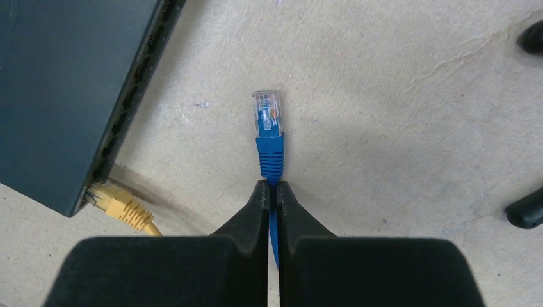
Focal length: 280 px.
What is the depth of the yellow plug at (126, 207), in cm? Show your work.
Real size ≈ 1.4 cm
Edge pixels: (120, 220), (133, 196)
Apparent size = √((133 - 120)² + (220 - 196)²) = 27 px
Distance = focal length × real size / apparent size = 280 × 1.4 / 27 = 14.5 cm
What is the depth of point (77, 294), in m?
0.030
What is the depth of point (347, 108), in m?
0.133
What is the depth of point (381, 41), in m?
0.121
